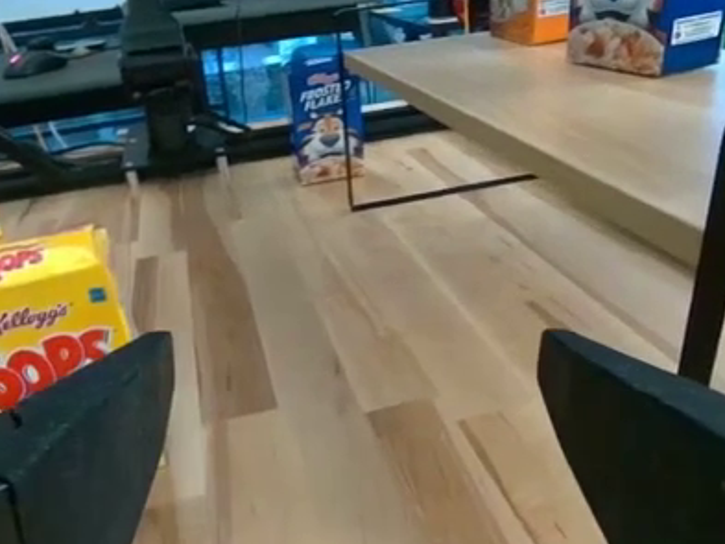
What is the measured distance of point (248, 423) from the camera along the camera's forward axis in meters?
0.328

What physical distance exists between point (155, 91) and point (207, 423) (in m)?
0.460

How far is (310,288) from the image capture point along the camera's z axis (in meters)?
0.452

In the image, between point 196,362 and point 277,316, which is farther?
point 277,316

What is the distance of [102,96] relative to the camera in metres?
0.976

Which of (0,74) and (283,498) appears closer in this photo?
(283,498)

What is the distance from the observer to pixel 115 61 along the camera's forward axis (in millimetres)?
1133

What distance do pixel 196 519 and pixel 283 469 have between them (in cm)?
4.8

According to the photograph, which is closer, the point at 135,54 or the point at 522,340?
the point at 522,340

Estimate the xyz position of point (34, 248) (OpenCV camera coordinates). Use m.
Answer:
(-0.140, -0.010, 0.243)

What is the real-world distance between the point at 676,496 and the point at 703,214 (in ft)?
0.433

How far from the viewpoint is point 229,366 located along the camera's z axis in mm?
374

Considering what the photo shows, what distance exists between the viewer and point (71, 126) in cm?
98.8

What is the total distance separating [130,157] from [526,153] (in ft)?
1.870

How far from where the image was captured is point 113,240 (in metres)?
0.547

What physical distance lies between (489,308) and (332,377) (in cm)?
12.3

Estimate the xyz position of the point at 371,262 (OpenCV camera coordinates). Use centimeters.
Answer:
(0.6, -0.8, 48.2)

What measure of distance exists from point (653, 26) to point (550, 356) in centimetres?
28.9

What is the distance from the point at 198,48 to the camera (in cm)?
103.5

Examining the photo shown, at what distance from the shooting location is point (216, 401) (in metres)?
0.345

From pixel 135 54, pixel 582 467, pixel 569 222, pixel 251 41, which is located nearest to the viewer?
pixel 582 467

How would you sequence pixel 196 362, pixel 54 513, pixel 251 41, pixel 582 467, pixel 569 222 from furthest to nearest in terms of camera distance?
pixel 251 41, pixel 569 222, pixel 196 362, pixel 582 467, pixel 54 513

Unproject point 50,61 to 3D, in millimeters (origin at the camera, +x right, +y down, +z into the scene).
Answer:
(-602, -406, 1087)
